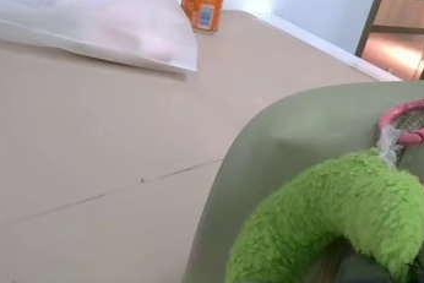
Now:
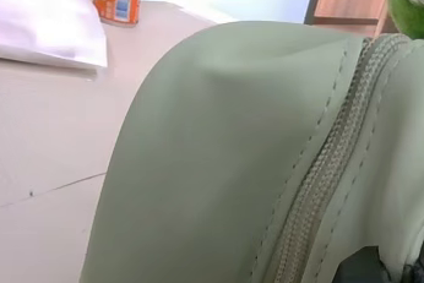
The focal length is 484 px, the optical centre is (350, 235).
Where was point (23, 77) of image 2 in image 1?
[127, 78]
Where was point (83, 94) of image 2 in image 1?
[176, 95]
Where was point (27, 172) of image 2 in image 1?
[138, 161]
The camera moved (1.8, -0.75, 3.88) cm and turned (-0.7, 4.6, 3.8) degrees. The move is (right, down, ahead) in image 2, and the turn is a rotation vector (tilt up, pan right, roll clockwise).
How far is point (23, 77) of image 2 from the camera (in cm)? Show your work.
In image 1: (127, 78)
Lens distortion: too large to triangulate
Depth by eye ≈ 43.3 cm
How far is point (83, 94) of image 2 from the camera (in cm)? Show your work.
In image 1: (176, 95)
Lens distortion: too large to triangulate
Depth by eye ≈ 44.3 cm
